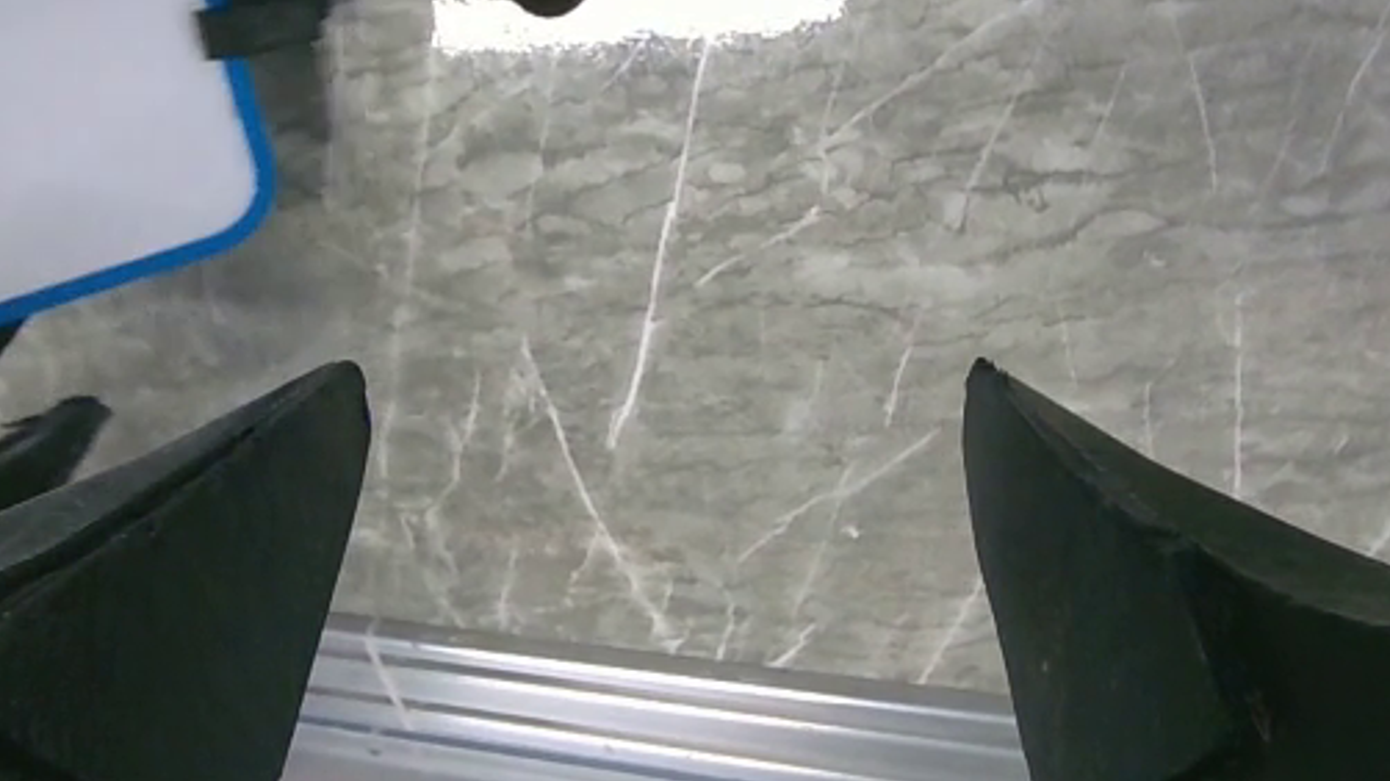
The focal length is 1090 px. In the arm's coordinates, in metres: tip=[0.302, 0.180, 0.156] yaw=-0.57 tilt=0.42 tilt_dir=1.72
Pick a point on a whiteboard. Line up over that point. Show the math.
Whiteboard: at (20, 137)
Where the gripper would land: (848, 28)
Gap right in the picture ~ -0.188 m
Gap up in the picture ~ -0.021 m
Picture right, in the arm's axes = (cos(yaw), sin(yaw)) = (cos(-0.57), sin(-0.57)) = (0.842, -0.540)
Picture up, in the arm's axes = (-sin(yaw), cos(yaw)) = (0.540, 0.842)
Move = gap right * picture right + gap up * picture up = -0.188 * (0.842, -0.540) + (-0.021) * (0.540, 0.842) = (-0.170, 0.084) m
Goal = tip + move = (0.302, 0.180) + (-0.170, 0.084) = (0.132, 0.264) m
Length of the move = sqrt((-0.170)**2 + 0.084**2) = 0.190 m
Already lined up (within 0.02 m)? 0.190 >= 0.02, so no
